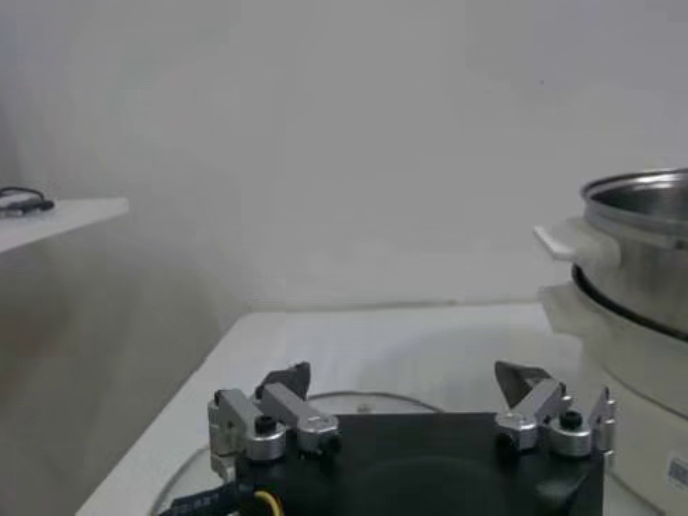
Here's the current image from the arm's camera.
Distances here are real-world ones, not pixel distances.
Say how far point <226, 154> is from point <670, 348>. approx. 60.6cm
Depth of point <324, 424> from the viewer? approx. 16.2cm
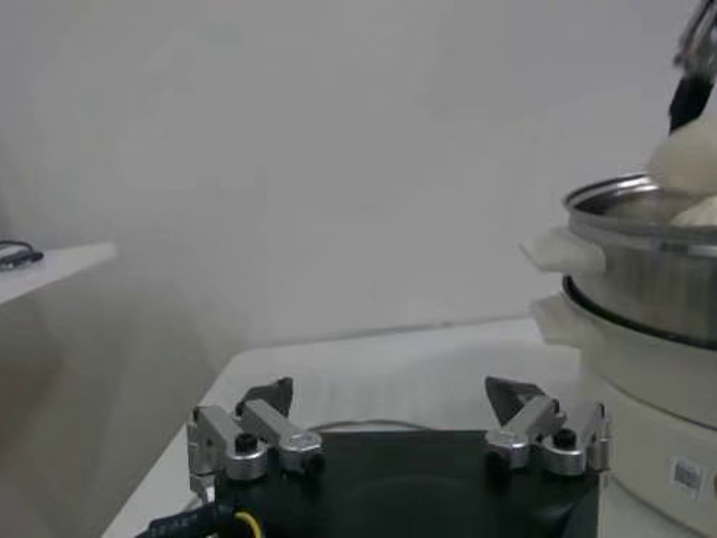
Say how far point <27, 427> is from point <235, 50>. approx. 72.5cm
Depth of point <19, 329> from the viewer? approx. 78.5cm
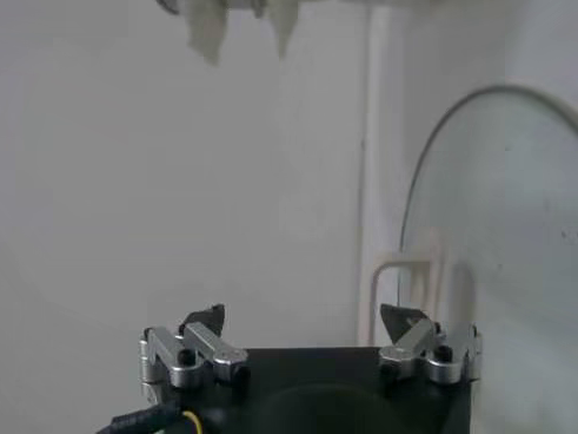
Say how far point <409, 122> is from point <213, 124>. approx. 33.4cm
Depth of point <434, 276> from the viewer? approx. 31.6cm
